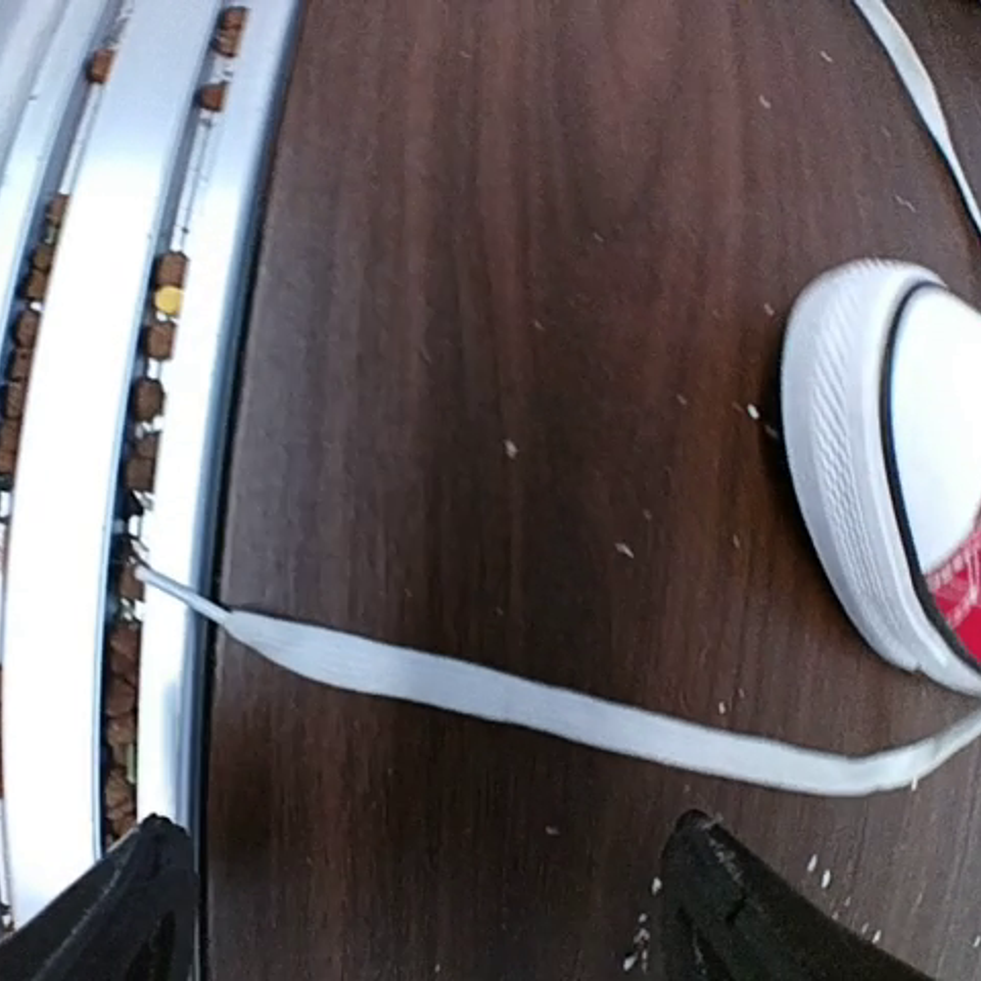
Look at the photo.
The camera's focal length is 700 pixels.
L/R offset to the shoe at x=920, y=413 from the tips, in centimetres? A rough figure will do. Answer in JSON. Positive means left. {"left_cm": -10}
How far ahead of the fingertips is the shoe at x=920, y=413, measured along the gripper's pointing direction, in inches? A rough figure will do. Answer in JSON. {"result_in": 2}
